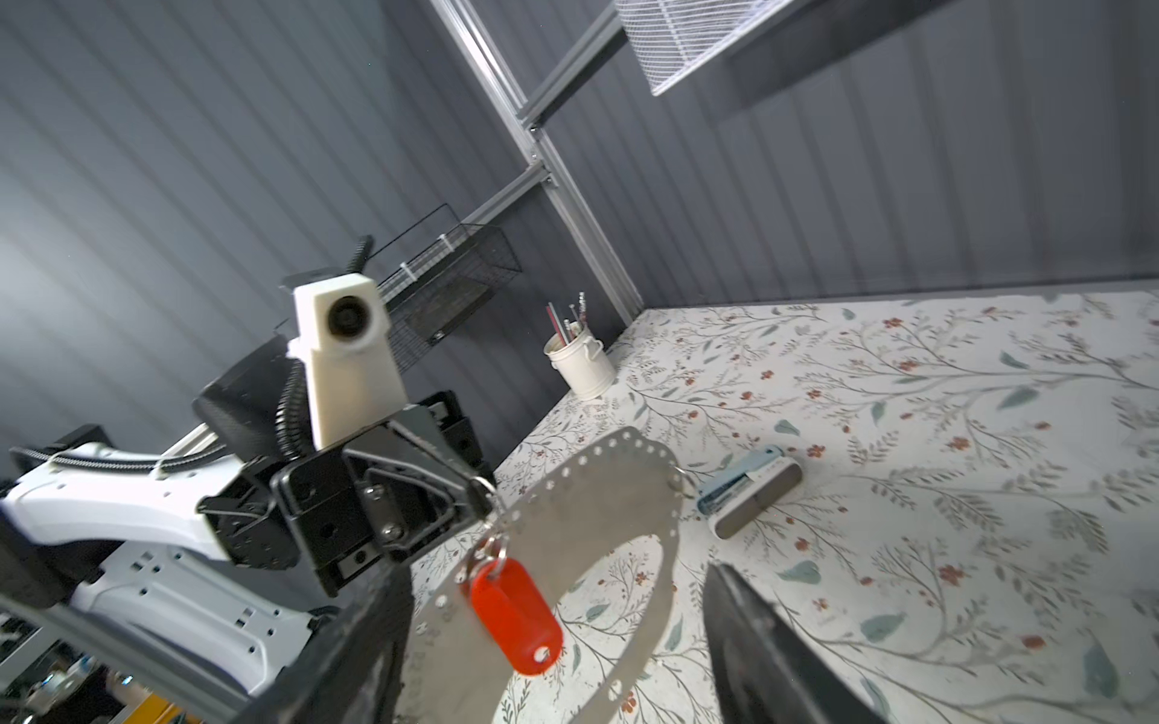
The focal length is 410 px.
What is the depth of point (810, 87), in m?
0.46
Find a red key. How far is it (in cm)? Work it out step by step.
Pixel: (509, 604)
Endpoints: (483, 564), (549, 667)
Size in the image = √((549 − 483)² + (667 − 564)²) = 122 px
Actual size ≈ 4.2 cm
Distance = focal length × actual size ÷ size in the image = 410 × 4.2 ÷ 122 = 14.1 cm
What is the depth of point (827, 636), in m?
0.30
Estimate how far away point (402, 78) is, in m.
0.74
